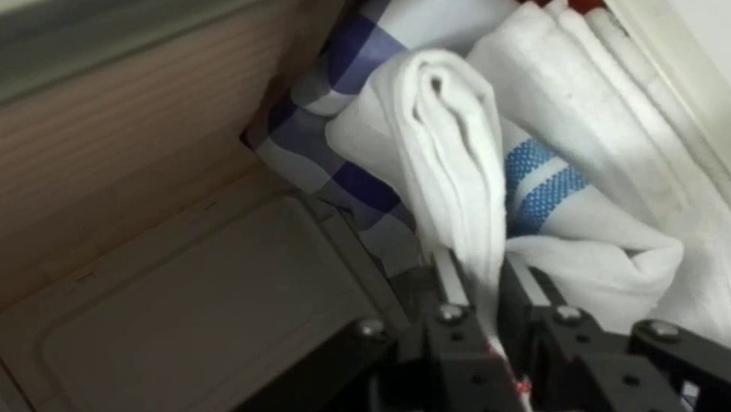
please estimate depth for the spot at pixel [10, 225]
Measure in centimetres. 25.1 centimetres.
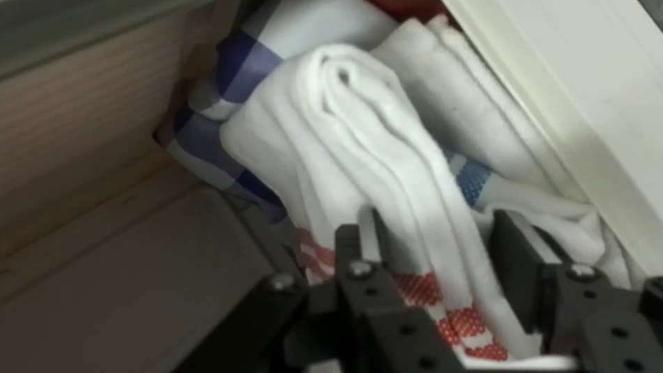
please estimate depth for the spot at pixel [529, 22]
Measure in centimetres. 15.7 centimetres.
